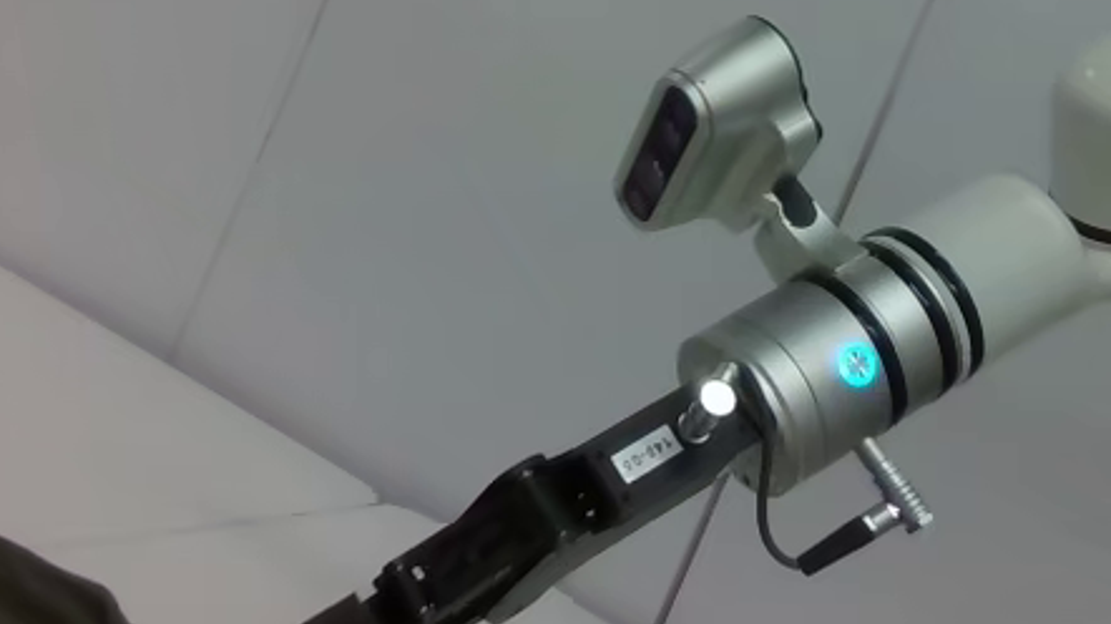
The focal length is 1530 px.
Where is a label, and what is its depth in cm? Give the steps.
Location: (654, 449)
Opposite edges: (620, 471), (675, 435)
Size in the image = sqrt((675 - 620)**2 + (471 - 435)**2) = 66 px
Actual size ~ 2.2 cm
Depth = focal length * actual size / size in the image = 1530 * 2.2 / 66 = 51.0 cm
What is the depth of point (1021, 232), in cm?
55.6
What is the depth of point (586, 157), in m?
0.919
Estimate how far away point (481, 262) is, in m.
0.936
